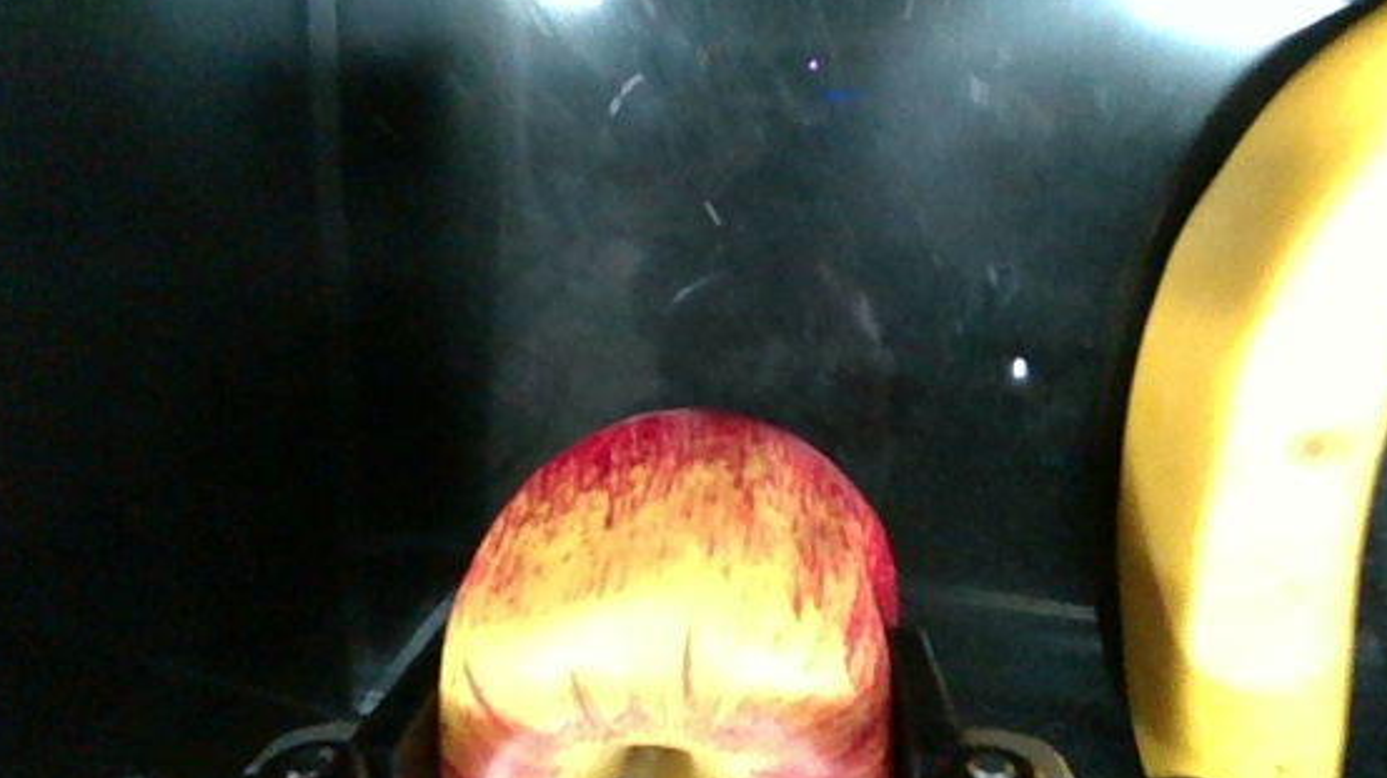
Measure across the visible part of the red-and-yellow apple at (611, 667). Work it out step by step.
True size ≈ 5.9 cm
Opposite edges: (441, 667), (890, 667)
Size in pixels = 890 − 441 = 449 px
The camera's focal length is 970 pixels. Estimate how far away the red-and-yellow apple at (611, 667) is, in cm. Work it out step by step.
Distance = focal length × true size ÷ size in pixels = 970 × 5.9 ÷ 449 = 12.7 cm
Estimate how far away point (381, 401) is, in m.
0.22
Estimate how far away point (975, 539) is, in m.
0.21
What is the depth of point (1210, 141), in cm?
18.0
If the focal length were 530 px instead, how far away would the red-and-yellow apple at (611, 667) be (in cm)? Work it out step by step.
Distance = focal length × true size ÷ size in pixels = 530 × 5.9 ÷ 449 = 7.0 cm
